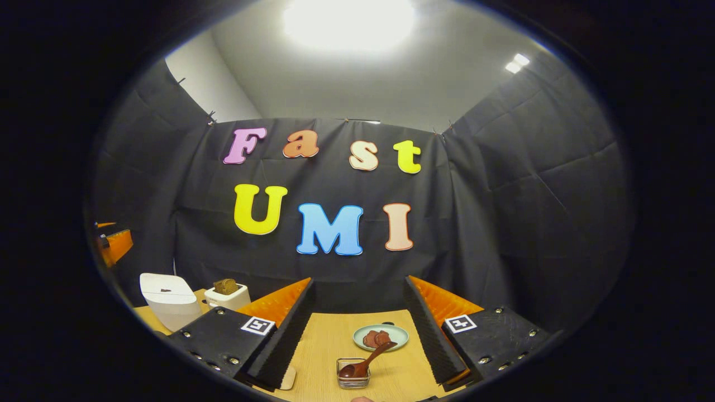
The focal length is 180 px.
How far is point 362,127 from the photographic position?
1197 millimetres

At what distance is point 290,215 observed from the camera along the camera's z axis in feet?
3.10

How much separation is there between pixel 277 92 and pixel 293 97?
11.32 inches

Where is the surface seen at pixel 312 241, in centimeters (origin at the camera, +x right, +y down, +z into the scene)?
(-24.6, 22.6, 92.4)

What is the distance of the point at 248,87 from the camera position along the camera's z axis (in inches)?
70.24

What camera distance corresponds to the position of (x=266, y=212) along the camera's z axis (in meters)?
0.92

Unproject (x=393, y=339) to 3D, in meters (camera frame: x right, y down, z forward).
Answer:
(0.126, 0.557, 0.470)

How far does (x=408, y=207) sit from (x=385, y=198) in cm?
15.0

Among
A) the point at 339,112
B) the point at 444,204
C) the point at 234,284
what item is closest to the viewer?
the point at 234,284

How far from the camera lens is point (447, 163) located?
1128 millimetres

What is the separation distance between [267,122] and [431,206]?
50.78 inches

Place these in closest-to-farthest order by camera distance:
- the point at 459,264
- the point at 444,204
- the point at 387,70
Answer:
1. the point at 459,264
2. the point at 444,204
3. the point at 387,70

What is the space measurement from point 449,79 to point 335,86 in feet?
5.09

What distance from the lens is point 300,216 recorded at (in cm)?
95.4

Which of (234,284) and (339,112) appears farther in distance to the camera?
(339,112)

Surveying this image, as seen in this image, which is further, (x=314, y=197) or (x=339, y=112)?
(x=339, y=112)

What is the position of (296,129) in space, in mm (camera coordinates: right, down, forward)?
(-423, -569, 1080)

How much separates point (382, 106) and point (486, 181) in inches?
88.51

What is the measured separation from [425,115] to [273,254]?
2856 millimetres

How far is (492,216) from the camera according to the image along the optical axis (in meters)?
0.73

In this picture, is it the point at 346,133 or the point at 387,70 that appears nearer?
the point at 346,133

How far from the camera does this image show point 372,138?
1.17 metres

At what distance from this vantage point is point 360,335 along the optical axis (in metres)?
0.51
